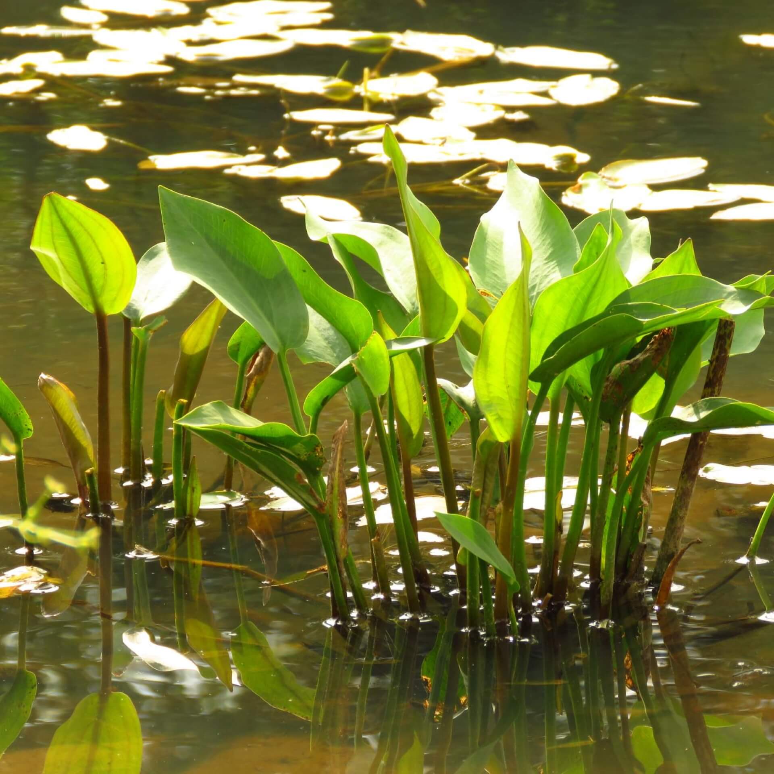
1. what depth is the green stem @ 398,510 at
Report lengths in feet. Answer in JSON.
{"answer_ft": 5.0}
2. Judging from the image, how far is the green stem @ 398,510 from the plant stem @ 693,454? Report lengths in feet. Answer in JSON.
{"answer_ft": 0.9}
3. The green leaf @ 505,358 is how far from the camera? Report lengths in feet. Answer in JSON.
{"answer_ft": 4.5}
